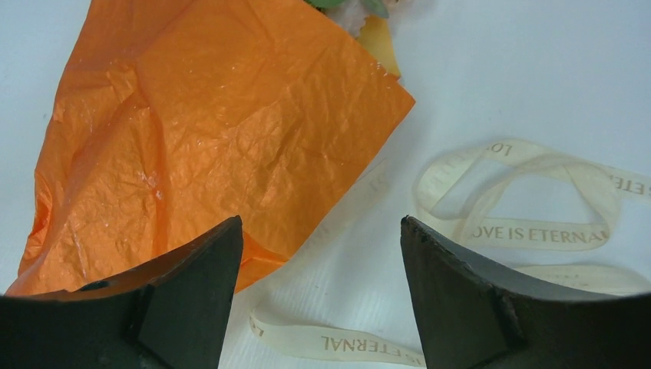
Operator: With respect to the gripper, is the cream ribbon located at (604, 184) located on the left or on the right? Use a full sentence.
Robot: To center on the cream ribbon located at (604, 184), the arm must translate right.
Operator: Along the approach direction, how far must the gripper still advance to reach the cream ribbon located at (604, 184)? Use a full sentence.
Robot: The fingertips would draw even with the cream ribbon located at (604, 184) after a forward move of 9 cm.
